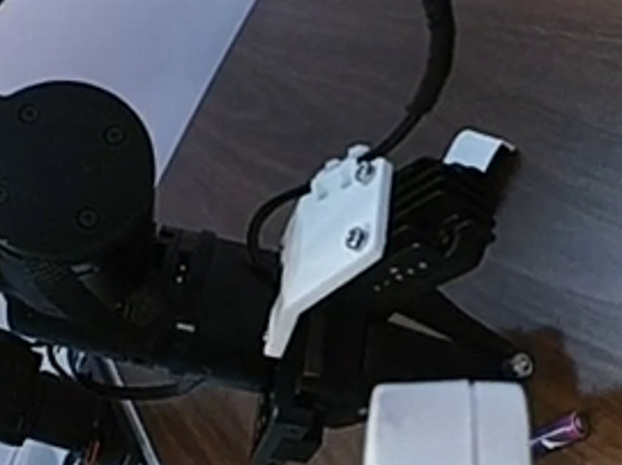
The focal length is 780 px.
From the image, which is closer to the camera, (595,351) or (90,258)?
(90,258)

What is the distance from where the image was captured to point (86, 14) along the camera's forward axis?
2.524 feet

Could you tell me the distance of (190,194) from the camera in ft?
2.324

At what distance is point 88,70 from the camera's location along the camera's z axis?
0.789 meters

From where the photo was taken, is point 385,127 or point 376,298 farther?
point 385,127

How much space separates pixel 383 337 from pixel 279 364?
3.9 centimetres

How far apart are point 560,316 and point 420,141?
16.3 cm

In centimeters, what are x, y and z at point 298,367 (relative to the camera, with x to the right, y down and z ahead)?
(-0.5, 4.6, 26.8)

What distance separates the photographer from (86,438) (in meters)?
0.644

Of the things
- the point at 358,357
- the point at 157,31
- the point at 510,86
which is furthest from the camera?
the point at 157,31

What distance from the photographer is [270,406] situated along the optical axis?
28.1 centimetres

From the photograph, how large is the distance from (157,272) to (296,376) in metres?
0.062

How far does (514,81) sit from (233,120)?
341 millimetres

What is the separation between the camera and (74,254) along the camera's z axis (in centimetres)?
20.8

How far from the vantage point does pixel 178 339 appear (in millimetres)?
280

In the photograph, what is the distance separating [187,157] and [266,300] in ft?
1.577

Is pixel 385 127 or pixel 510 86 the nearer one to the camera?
pixel 510 86

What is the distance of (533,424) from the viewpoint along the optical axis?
1.002 ft

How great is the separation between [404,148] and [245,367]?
0.210 meters

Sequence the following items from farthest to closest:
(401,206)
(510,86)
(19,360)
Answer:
(19,360), (510,86), (401,206)

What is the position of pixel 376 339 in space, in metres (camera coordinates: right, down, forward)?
(0.024, 0.039, 0.282)

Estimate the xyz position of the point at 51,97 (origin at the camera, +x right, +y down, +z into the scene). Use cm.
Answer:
(-7.8, -3.9, 22.3)

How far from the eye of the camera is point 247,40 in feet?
2.441
